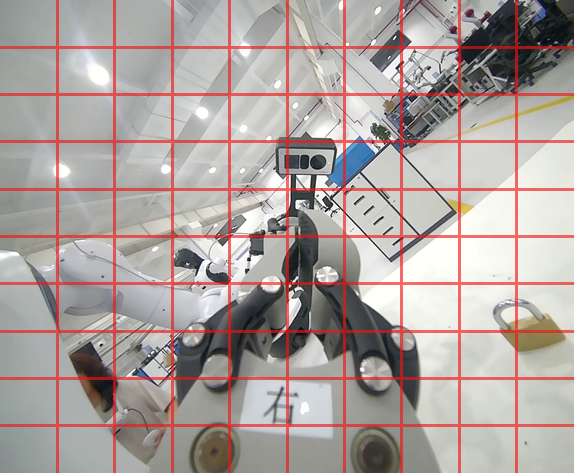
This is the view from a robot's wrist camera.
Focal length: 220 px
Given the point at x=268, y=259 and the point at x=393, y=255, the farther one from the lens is the point at x=393, y=255.
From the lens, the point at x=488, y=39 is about 317 cm away.
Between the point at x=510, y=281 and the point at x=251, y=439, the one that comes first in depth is the point at x=251, y=439.
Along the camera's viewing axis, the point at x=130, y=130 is 337 cm out.
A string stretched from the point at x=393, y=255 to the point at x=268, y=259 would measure 224 cm.
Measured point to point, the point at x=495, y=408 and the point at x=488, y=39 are 535 cm apart.
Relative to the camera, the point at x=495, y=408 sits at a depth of 17 cm.
